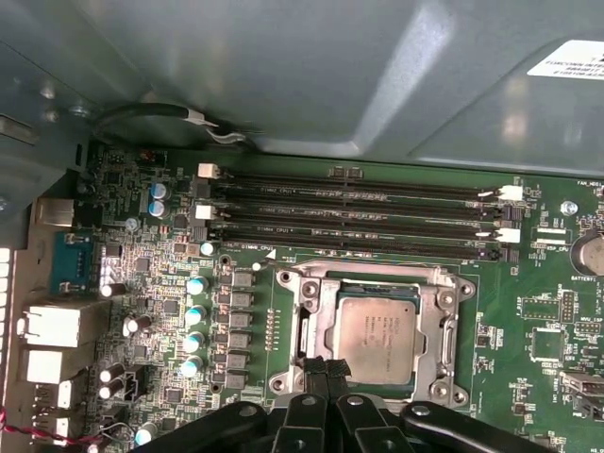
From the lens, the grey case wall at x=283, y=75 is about 117mm away.
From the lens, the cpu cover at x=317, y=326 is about 186mm away.
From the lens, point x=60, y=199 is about 170mm away.
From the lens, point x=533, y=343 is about 194mm away.
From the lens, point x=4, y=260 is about 154mm away.
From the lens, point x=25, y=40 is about 98mm away.
